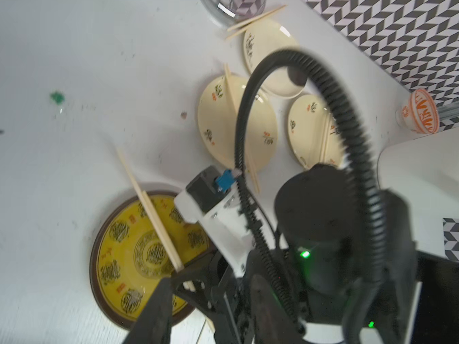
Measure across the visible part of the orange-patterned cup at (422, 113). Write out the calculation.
True size: about 9.2 cm
Opposite edges: (409, 129), (434, 101)
Size in pixels = sqrt((434 - 409)^2 + (129 - 101)^2) = 38 px
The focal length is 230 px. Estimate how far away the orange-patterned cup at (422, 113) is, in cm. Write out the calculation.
Depth = focal length * true size / size in pixels = 230 * 9.2 / 38 = 55.7 cm
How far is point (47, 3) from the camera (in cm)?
30.1
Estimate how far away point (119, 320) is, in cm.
25.9
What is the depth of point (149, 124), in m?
0.33
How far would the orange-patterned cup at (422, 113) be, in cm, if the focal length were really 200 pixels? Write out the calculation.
Depth = focal length * true size / size in pixels = 200 * 9.2 / 38 = 48.4 cm
